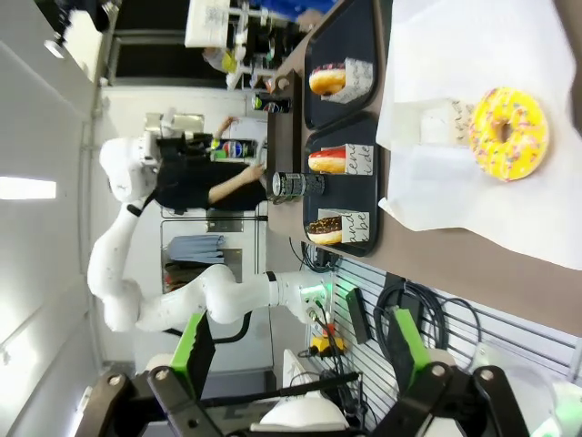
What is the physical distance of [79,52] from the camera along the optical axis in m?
3.167

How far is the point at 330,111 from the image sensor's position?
708 millimetres

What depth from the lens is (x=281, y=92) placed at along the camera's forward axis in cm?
104.5

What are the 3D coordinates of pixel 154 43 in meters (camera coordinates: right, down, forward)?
(-1.989, -2.626, 3.969)

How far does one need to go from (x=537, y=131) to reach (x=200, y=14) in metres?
3.551

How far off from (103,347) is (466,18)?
4.717 m

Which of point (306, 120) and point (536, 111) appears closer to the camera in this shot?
point (536, 111)

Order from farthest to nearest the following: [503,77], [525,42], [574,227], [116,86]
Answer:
[116,86]
[503,77]
[525,42]
[574,227]

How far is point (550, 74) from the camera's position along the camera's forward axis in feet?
0.718

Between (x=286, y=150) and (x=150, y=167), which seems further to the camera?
(x=286, y=150)

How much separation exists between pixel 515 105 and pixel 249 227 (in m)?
4.106

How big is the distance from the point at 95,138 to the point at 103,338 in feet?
8.596

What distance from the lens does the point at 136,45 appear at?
153.32 inches

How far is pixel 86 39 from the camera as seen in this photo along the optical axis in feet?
10.404

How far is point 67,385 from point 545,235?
12.185ft

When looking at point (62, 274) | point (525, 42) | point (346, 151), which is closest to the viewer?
point (525, 42)

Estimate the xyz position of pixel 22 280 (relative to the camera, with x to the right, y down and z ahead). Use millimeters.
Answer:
(-2217, 459, 2030)

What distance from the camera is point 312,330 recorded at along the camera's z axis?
3.608 ft

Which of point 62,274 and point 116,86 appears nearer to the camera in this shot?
point 62,274

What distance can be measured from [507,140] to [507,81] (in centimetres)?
7.5

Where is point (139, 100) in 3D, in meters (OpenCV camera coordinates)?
(-2.012, -1.644, 3.825)

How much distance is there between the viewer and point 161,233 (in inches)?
155.73

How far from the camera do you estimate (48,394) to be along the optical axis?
2.074 metres
